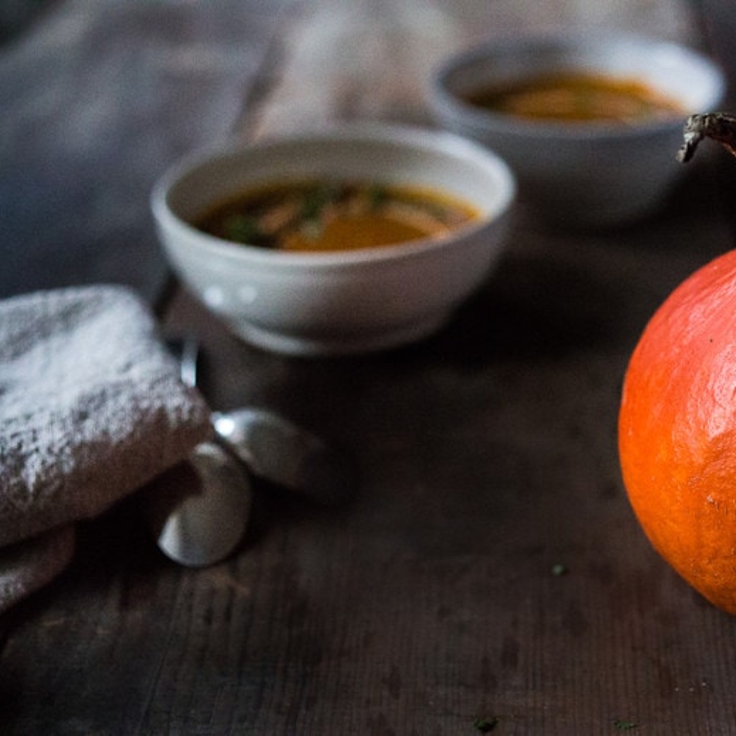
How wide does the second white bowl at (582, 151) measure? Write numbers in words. five inches
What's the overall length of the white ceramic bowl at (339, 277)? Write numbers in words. six inches
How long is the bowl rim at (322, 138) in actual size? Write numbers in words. seven inches
